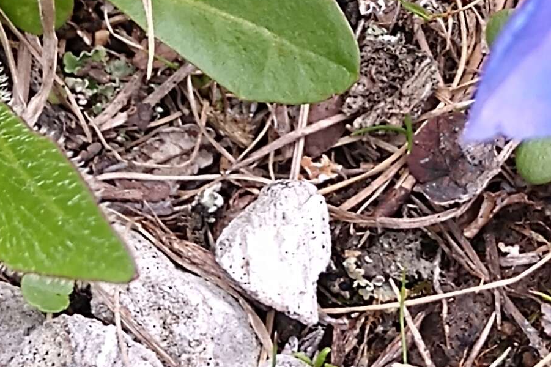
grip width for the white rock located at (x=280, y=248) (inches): 0.4
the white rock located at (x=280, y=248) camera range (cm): 16.1
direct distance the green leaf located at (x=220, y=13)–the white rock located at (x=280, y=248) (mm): 23
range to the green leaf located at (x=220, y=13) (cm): 15.1
